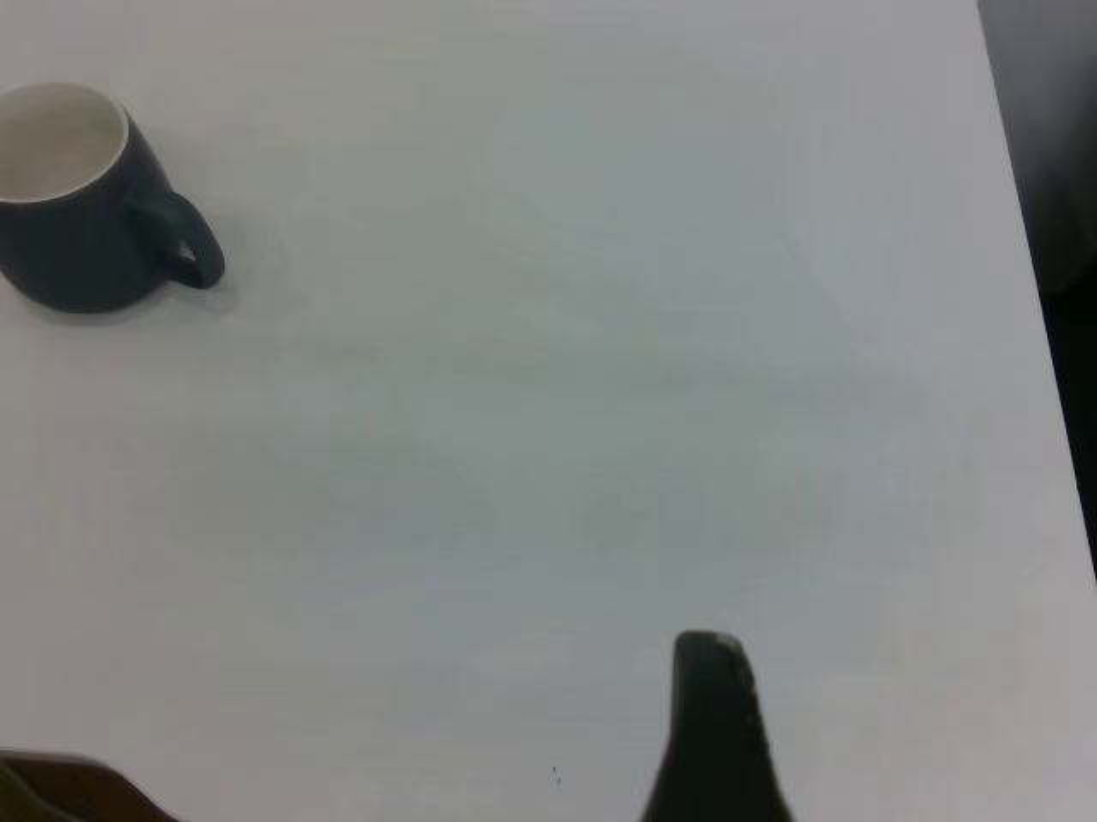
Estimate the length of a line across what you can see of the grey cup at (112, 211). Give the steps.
Actual size ~ 11.0 cm
Opposite edges: (112, 100), (112, 310)
Size in the image = 310 - 100 = 210 px
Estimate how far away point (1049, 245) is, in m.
1.015
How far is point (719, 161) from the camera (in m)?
0.617
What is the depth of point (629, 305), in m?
0.567
